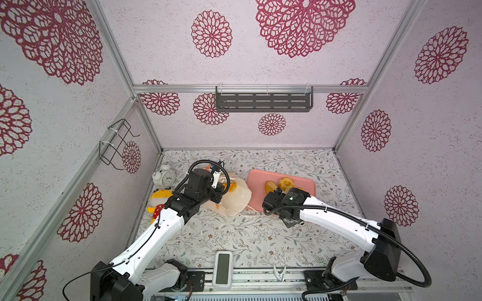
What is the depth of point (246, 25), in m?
0.755
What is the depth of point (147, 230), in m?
0.474
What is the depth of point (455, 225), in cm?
59.5
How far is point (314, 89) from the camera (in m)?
0.926
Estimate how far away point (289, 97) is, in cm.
95.5
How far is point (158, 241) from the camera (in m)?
0.455
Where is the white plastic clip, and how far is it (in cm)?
(280, 277), 75.3 cm
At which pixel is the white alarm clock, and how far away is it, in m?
(165, 177), 0.999 m
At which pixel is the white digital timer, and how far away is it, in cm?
(222, 279), 72.4 cm
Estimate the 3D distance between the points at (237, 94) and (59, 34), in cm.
66.6
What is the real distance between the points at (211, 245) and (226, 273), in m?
0.150
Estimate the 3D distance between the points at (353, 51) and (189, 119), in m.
0.878
